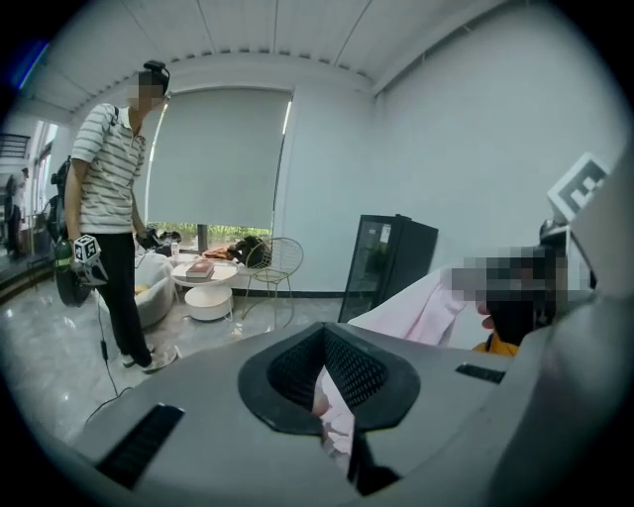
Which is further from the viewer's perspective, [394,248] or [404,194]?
[404,194]

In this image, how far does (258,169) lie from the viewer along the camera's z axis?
4.634 ft

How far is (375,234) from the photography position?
34.59 inches

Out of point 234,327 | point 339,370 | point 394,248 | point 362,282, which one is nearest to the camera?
point 339,370

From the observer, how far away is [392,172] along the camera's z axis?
130.0cm

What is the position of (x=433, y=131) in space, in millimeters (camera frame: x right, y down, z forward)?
(872, -930, 805)

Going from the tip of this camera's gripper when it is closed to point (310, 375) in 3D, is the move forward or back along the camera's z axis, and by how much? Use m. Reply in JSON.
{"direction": "back", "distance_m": 0.026}

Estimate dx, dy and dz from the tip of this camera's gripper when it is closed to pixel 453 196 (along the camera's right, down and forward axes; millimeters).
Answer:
(833, -399, 626)

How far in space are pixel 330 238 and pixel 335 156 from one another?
2.957 feet

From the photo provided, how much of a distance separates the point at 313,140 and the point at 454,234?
5.041 ft

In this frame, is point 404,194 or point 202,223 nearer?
point 404,194

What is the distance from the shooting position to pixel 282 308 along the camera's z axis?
1488 millimetres

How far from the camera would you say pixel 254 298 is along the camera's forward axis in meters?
1.557

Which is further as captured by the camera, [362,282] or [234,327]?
[234,327]

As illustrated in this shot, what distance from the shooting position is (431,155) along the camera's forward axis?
2.840 ft

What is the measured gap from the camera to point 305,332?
0.300 ft

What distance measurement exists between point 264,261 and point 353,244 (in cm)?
101.9

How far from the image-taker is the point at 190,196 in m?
1.298

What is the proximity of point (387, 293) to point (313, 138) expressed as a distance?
1.620 m

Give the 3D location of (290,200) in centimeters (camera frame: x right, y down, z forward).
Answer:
(-30.9, -52.0, 148.0)

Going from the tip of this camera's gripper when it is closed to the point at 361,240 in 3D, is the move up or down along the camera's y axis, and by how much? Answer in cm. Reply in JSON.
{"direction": "up", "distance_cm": 12.9}

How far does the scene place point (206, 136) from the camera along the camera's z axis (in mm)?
1167

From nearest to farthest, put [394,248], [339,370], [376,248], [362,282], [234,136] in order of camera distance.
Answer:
1. [339,370]
2. [394,248]
3. [376,248]
4. [362,282]
5. [234,136]

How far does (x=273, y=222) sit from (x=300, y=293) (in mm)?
880

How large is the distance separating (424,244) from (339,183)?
1095 millimetres

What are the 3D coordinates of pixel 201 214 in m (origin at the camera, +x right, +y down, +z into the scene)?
(-1.325, -0.406, 1.383)

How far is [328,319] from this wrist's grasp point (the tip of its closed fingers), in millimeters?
1460
